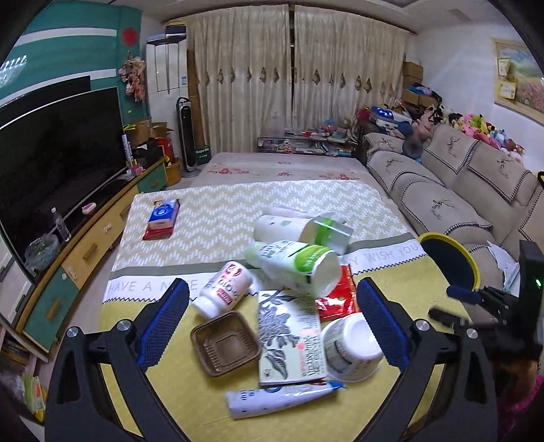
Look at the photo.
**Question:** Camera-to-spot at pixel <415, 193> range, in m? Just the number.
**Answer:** 1.21

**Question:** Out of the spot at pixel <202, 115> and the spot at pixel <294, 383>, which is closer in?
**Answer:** spot at pixel <294, 383>

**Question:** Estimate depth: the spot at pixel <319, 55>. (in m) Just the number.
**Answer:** 2.00

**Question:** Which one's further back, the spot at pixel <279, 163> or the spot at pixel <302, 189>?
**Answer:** spot at pixel <279, 163>

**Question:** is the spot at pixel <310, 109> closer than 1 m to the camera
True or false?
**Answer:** false

